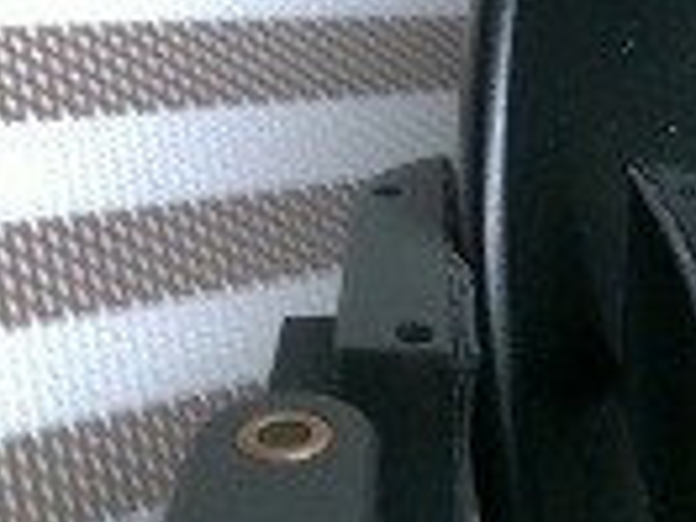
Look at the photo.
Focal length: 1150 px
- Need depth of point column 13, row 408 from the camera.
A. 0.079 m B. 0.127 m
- B
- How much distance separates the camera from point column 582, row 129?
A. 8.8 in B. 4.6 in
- B
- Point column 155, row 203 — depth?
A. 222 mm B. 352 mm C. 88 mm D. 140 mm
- D
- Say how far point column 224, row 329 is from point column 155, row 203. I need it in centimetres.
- 1.7 cm
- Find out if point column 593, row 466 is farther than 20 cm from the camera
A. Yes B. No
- B
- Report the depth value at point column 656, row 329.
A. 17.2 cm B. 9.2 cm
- B
